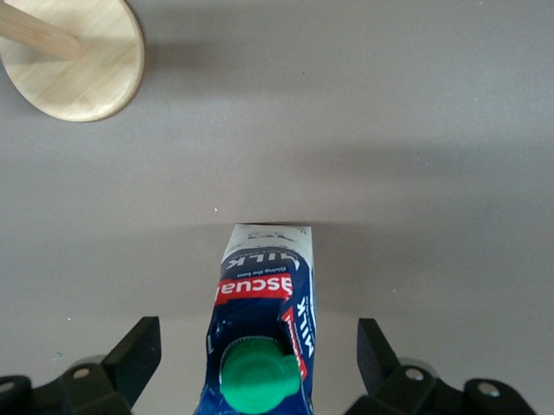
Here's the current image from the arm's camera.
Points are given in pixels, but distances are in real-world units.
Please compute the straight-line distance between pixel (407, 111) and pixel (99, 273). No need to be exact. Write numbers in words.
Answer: thirty-four centimetres
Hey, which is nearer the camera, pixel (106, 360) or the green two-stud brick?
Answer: not in the image
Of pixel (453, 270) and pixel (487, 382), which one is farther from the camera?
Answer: pixel (453, 270)
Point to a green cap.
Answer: (258, 380)
